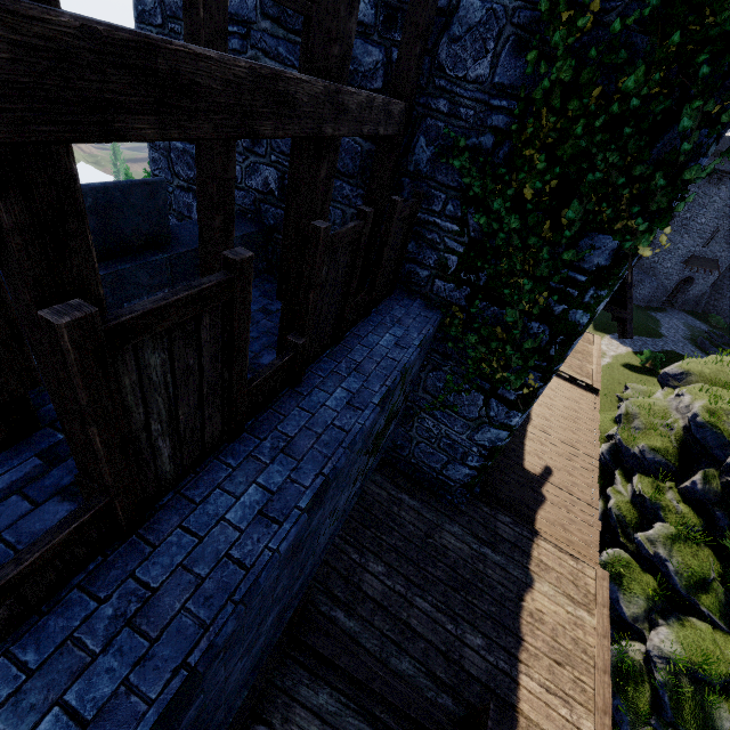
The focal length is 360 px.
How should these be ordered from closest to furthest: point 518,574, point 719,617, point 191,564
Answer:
point 191,564 < point 518,574 < point 719,617

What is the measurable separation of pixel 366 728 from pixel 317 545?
113 inches

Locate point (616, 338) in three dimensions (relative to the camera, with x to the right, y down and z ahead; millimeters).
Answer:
(22567, -2405, 32750)

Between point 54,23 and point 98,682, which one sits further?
point 98,682

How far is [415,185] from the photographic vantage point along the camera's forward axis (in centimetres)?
571

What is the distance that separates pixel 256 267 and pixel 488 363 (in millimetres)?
5066

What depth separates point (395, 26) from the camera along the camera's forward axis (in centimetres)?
495

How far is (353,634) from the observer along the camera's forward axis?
18.7 feet

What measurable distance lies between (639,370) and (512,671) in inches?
1170

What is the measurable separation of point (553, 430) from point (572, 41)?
965cm

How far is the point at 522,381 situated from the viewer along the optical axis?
6246mm

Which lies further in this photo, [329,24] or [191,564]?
[329,24]

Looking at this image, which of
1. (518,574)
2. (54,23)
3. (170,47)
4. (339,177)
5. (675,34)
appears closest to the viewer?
(54,23)

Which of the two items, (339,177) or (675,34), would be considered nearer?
(675,34)

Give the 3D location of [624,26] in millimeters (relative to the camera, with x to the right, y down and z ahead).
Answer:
(2733, -3561, 3844)

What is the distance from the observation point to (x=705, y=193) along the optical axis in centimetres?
3778

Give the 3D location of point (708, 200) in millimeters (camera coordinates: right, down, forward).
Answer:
(35303, -16919, 37469)

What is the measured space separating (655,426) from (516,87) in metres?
18.0

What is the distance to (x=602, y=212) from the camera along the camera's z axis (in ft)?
15.5

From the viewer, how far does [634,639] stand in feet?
37.3

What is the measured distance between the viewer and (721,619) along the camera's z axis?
1120 cm

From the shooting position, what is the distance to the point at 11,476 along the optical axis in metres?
3.55

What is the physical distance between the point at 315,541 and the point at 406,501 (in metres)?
4.18
